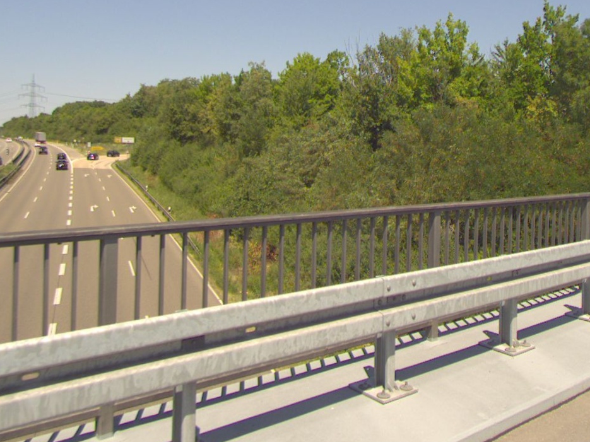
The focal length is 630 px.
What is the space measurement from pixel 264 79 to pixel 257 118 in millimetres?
11043

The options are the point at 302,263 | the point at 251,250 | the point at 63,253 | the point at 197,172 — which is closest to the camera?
the point at 302,263

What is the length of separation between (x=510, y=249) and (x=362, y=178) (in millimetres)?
13150

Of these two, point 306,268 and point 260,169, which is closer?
point 306,268

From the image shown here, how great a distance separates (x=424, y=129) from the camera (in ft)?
119

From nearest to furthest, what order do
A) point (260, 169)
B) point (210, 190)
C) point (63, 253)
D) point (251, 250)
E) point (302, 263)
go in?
point (302, 263) < point (251, 250) < point (63, 253) < point (260, 169) < point (210, 190)

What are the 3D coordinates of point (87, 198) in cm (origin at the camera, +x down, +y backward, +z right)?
(-254, -7058, -2265)

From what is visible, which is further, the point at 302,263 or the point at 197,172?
the point at 197,172

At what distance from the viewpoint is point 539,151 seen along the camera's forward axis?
26.2 meters

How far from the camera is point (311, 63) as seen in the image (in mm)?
71888

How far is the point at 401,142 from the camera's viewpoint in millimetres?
35297

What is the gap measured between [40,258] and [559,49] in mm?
32135

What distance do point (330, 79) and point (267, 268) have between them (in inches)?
1512

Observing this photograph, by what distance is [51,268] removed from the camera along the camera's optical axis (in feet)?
123

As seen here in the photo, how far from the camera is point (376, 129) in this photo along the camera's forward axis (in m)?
42.9

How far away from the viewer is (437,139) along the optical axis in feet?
106

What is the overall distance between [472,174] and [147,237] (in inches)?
1056

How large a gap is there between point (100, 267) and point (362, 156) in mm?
16890

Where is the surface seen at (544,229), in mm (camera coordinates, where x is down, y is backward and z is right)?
(82, -5646, 2293)

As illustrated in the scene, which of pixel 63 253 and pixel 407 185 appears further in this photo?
pixel 63 253

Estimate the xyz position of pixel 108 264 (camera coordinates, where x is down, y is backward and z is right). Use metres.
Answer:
(2.44, -38.81, -11.07)

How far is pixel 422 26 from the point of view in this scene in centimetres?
4509

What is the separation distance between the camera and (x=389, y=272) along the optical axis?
29186 millimetres
